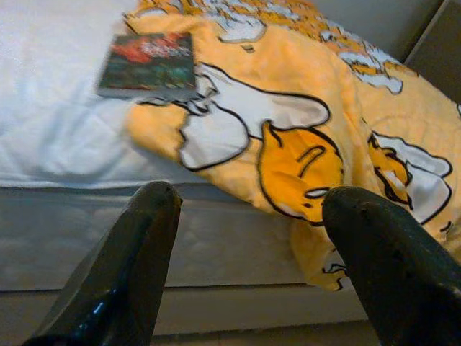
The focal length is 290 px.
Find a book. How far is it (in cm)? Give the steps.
Position in the image: (148, 63)
Opposite edges: (104, 66), (194, 66)
Apparent size = 194 − 104 = 90 px
Real size ≈ 13.2 cm
Depth = focal length × real size / apparent size = 290 × 13.2 / 90 = 42.5 cm
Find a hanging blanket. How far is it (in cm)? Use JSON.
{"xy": [296, 143], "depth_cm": 36.3}
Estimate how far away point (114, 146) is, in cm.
35.8
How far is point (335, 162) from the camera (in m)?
0.344
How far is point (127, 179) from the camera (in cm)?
35.8
